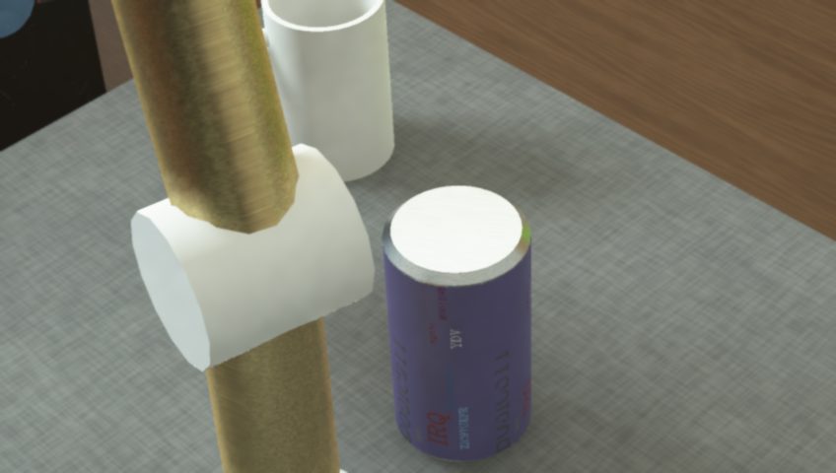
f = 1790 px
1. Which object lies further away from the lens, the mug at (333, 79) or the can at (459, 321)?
mug
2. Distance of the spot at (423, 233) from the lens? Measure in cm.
78.8
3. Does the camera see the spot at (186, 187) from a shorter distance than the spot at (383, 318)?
yep
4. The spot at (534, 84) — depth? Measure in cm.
107.0
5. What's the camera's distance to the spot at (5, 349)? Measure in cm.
91.9
